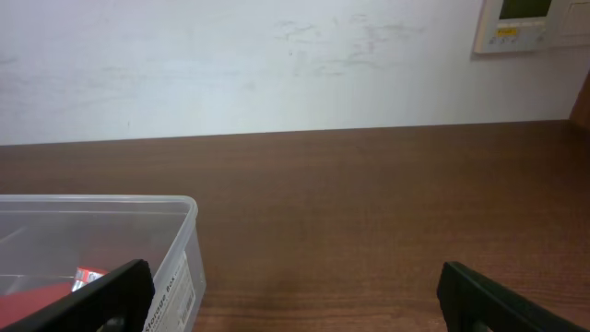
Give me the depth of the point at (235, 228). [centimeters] 37.3 centimeters
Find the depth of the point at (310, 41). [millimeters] 552 millimeters
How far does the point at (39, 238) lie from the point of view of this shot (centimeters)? 29.1 centimeters
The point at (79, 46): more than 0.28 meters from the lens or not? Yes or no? Yes
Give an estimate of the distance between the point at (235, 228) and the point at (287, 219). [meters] 0.065 meters
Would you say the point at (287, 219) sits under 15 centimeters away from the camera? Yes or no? No
